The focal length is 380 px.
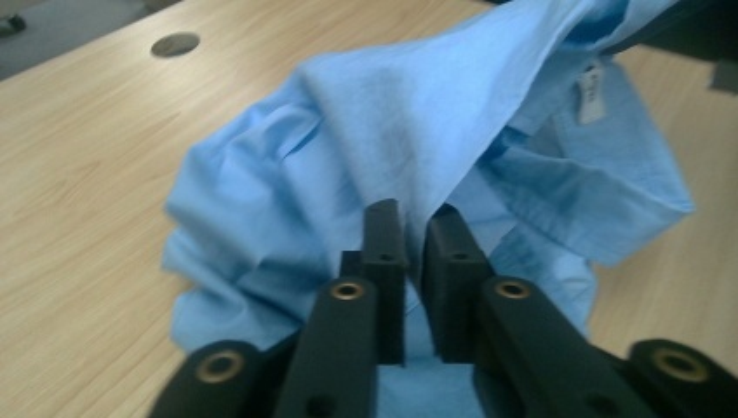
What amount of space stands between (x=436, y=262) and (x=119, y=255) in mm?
226

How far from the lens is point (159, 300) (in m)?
0.212

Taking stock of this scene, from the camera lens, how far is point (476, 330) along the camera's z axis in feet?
0.250

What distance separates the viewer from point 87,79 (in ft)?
1.164

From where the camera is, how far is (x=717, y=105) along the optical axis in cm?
28.6

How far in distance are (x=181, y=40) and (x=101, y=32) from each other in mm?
1645

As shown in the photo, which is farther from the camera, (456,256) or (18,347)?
(18,347)

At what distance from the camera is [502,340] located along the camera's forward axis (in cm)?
6.1

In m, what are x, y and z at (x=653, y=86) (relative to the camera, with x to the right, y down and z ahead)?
(0.233, -0.100, 0.305)

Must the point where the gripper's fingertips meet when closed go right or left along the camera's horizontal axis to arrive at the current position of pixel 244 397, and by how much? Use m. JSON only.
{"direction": "left", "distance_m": 0.028}

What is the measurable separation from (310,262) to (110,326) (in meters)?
0.125

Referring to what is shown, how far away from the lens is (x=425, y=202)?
0.332 ft

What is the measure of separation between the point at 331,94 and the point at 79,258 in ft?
0.644

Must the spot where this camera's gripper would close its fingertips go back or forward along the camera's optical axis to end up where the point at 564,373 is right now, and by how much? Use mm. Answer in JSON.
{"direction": "back", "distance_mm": 62}

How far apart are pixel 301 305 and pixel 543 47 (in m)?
0.147

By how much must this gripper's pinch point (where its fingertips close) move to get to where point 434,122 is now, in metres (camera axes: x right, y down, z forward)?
(0.009, -0.032, 0.001)

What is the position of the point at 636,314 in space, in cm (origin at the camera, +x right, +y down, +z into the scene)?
(13.9, 5.5, 19.4)

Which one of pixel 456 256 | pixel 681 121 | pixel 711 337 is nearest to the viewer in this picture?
pixel 456 256

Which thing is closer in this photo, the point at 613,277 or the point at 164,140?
the point at 613,277

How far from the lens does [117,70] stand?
0.362m

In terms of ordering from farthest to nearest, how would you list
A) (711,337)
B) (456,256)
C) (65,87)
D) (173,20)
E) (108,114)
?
1. (173,20)
2. (65,87)
3. (108,114)
4. (711,337)
5. (456,256)

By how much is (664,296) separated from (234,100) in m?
0.331

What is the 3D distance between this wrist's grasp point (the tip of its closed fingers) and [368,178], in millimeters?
27

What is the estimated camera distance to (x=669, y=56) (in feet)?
1.081

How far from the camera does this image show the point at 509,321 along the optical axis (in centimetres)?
6.2

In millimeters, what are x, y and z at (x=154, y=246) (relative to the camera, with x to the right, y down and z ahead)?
(-134, 24, 235)
